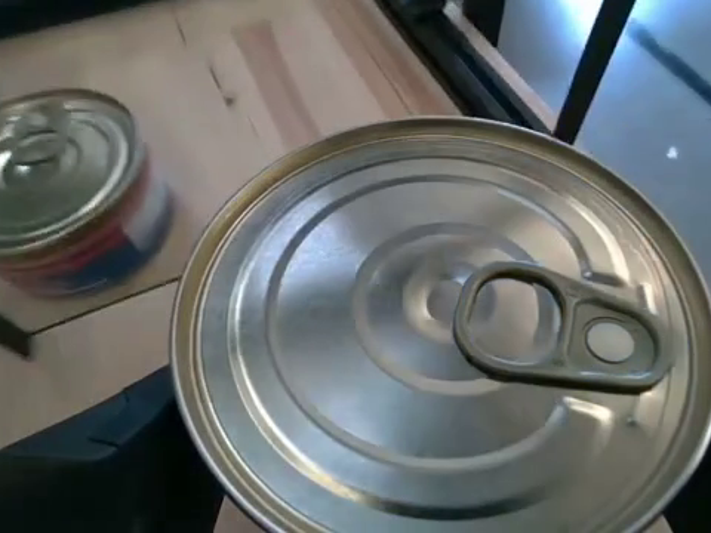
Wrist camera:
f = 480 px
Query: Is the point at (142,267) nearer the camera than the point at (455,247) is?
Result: No.
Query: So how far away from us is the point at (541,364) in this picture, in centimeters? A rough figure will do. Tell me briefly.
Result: Roughly 7 cm.
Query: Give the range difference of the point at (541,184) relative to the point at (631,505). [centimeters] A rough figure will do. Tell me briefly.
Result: Just about 3 cm.
